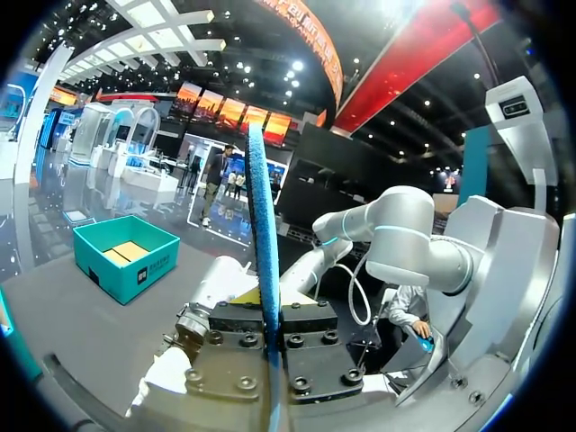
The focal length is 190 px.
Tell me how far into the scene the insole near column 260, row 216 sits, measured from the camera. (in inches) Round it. Its depth is about 3 inches.
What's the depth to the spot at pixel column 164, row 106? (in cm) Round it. It's 570 centimeters away.
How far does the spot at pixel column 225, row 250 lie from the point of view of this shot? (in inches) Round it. Approximately 133 inches.
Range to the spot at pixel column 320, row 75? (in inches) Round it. It's about 168 inches away.
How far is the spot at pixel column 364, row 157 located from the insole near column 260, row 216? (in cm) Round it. Estimated: 253 centimeters.
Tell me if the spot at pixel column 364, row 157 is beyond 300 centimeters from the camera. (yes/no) No
